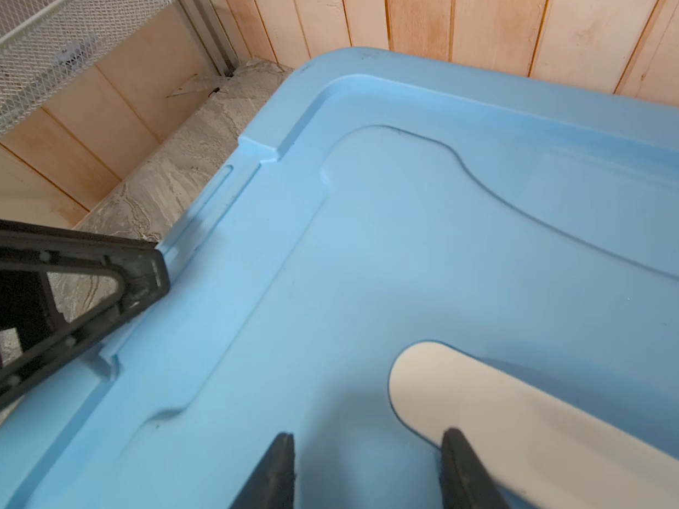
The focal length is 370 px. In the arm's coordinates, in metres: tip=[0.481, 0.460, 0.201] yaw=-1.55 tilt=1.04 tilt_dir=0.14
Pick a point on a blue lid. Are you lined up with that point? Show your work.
Blue lid: at (667, 260)
Where the gripper would land if lowered vertically: (364, 452)
Gap right in the image: about 0.091 m
Gap up in the image: about 0.044 m
Image right, in the arm's axes = (cos(yaw), sin(yaw)) = (cos(-1.55), sin(-1.55)) = (0.021, -1.000)
Image up, in the arm's axes = (-sin(yaw), cos(yaw)) = (1.000, 0.021)
Move = gap right * image right + gap up * image up = 0.091 * (0.021, -1.000) + 0.044 * (1.000, 0.021) = (0.046, -0.090) m
New position = tip + move = (0.481, 0.460) + (0.046, -0.090) = (0.527, 0.370) m
Length of the move = sqrt(0.046^2 + (-0.090)^2) = 0.101 m
Lined up (within 0.02 m)? 0.101 >= 0.02, so no
